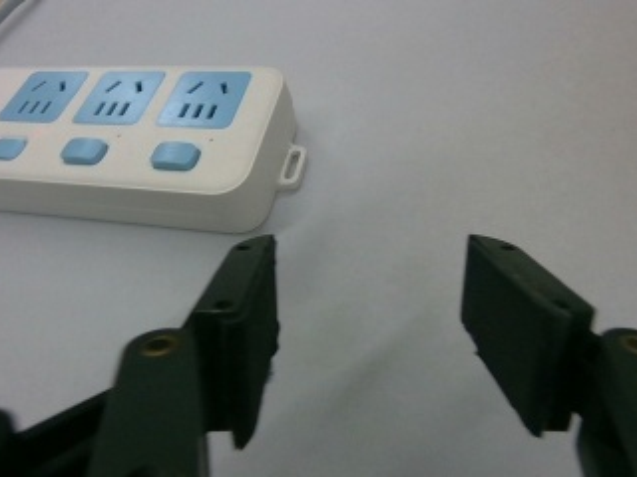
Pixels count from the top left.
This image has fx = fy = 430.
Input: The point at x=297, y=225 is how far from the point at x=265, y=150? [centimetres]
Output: 3.3 cm
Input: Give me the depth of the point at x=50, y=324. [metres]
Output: 0.175 m
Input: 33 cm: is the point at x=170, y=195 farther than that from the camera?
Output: no
